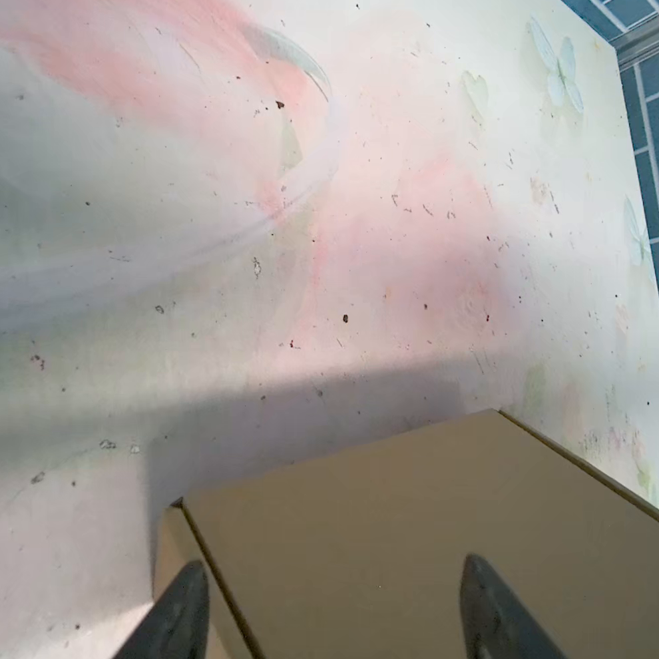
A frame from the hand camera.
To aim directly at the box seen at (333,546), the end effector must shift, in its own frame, down.
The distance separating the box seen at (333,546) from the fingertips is 59 millimeters.
